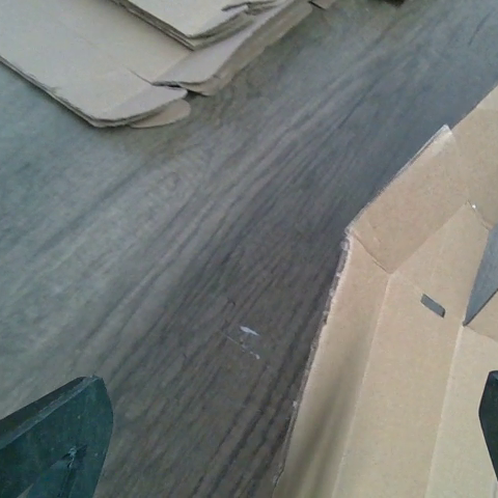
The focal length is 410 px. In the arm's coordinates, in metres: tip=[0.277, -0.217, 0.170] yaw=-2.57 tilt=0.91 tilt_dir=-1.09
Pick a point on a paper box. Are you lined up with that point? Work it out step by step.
Paper box: at (385, 425)
Spot straight below the gripper: (265, 434)
Gap right in the picture ≈ 0.040 m
Gap up in the picture ≈ -0.002 m
Picture right, in the arm's axes = (cos(yaw), sin(yaw)) = (cos(-2.57), sin(-2.57)) = (-0.841, -0.541)
Picture up, in the arm's axes = (-sin(yaw), cos(yaw)) = (0.541, -0.841)
Move = gap right × picture right + gap up × picture up = 0.040 × (-0.841, -0.541) + (-0.002) × (0.541, -0.841) = (-0.035, -0.020) m
Target = tip + move = (0.277, -0.217) + (-0.035, -0.020) = (0.242, -0.237) m
Length of the move = √((-0.035)² + (-0.020)²) = 0.040 m
Lined up (within 0.02 m)? 0.040 ≥ 0.02, so no
